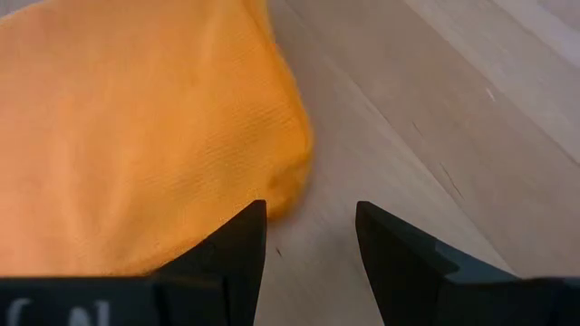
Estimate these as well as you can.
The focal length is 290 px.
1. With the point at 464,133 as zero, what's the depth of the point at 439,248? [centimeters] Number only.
-5.5
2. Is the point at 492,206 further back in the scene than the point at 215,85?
No
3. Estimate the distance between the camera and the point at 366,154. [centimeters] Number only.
12.6
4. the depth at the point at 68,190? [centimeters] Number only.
13.8
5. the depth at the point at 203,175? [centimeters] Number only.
13.0
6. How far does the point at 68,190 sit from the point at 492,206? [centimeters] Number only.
18.6
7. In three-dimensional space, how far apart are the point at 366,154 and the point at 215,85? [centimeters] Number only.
7.9
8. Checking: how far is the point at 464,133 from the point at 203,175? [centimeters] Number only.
11.4
